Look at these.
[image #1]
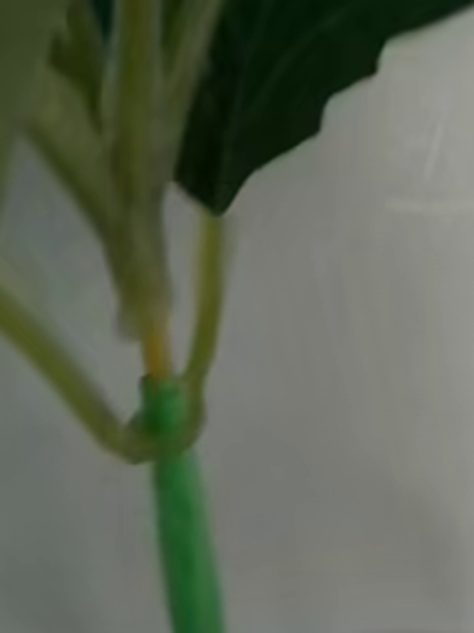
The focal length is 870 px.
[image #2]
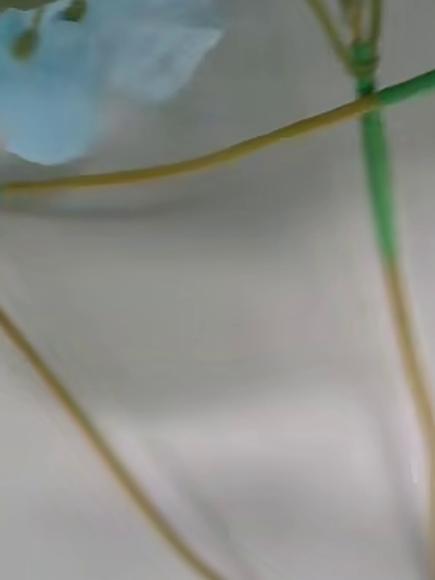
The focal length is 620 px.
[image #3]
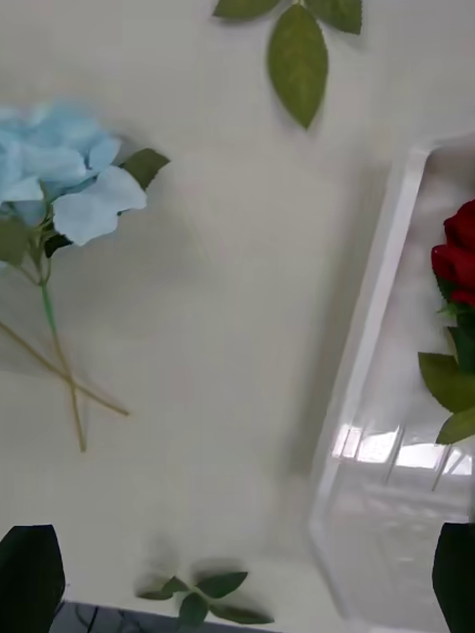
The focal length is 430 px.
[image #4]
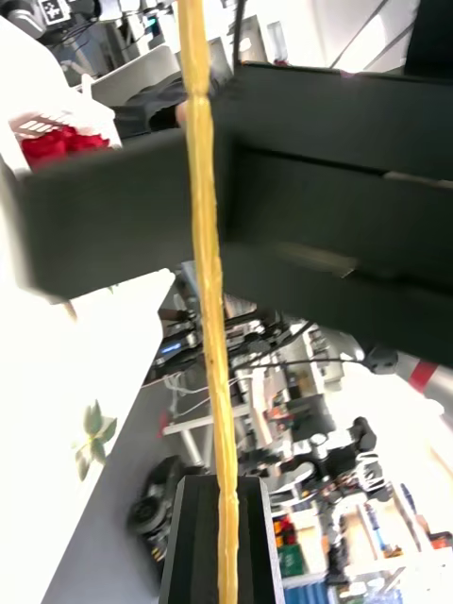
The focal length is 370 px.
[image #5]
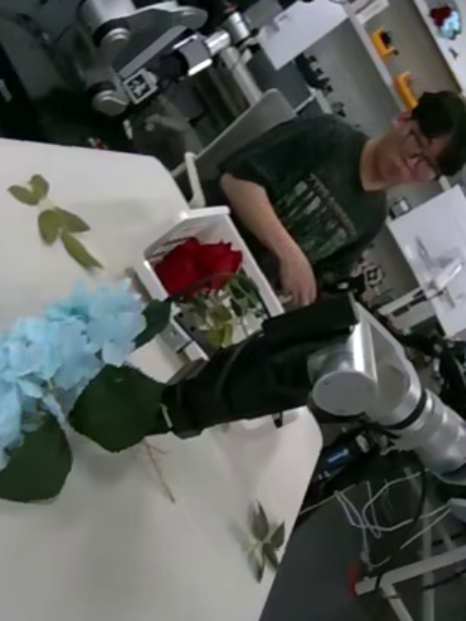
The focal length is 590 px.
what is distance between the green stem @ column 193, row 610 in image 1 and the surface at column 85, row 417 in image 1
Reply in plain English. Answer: roughly 1.1 inches
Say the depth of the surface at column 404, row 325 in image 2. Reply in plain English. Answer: Somewhere near 6.6 inches.
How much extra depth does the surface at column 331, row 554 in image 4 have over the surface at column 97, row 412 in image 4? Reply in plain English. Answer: Looks like 52.4 inches.
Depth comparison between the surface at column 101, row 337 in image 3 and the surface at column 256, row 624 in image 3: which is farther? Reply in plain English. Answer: The surface at column 256, row 624 in image 3, I'd say.
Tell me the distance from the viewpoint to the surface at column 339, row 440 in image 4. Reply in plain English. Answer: That's 80.2 inches.
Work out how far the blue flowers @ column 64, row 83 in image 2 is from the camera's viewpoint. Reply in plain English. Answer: Roughly 5.1 inches from the viewpoint.
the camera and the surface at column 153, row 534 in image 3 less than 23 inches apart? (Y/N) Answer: Y
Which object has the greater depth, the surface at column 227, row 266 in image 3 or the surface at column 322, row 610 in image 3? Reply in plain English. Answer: Looks like the surface at column 322, row 610 in image 3.
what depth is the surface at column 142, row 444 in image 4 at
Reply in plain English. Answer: Maybe 92.3 inches.
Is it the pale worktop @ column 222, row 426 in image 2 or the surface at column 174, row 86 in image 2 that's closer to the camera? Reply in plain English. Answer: The surface at column 174, row 86 in image 2 is the nearer one.
